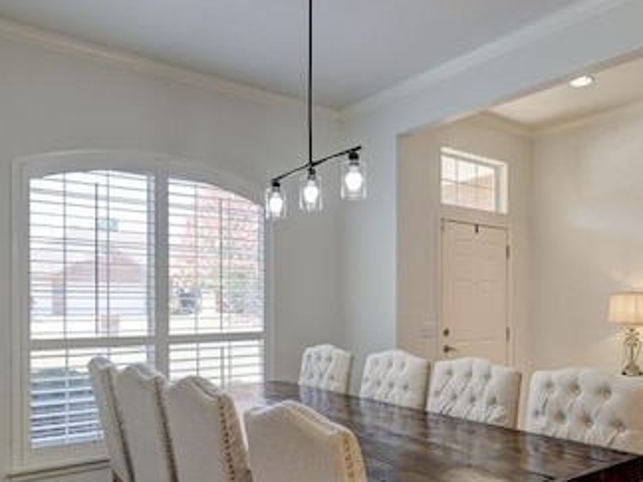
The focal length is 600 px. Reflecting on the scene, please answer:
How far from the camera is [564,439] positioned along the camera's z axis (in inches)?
86.1

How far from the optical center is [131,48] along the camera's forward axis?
425cm

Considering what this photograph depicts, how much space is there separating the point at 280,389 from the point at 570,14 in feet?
9.11

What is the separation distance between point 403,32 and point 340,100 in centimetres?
134

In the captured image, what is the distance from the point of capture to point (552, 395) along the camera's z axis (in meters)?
2.34

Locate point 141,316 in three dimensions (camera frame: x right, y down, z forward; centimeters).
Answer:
(-122, 53, 425)

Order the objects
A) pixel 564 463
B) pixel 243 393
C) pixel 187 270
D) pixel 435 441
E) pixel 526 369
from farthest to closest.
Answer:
1. pixel 526 369
2. pixel 187 270
3. pixel 243 393
4. pixel 435 441
5. pixel 564 463

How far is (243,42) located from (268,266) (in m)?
1.65

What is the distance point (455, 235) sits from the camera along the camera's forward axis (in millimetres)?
5152

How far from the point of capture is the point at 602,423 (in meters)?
2.11

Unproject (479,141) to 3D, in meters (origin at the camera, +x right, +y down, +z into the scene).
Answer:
(1.44, -0.88, 5.45)

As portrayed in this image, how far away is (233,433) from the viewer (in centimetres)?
186

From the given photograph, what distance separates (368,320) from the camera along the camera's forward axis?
193 inches

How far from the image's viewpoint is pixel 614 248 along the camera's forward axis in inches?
199

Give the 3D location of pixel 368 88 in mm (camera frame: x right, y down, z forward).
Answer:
(382, -1166, 4823)

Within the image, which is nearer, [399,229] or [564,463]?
[564,463]

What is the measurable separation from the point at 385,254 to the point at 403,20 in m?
1.78

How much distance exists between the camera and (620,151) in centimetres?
510

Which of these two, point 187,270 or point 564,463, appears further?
point 187,270

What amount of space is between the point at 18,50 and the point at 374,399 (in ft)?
9.92

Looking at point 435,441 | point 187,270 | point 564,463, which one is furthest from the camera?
point 187,270

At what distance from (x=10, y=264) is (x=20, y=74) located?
3.84ft

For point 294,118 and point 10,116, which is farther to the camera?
point 294,118
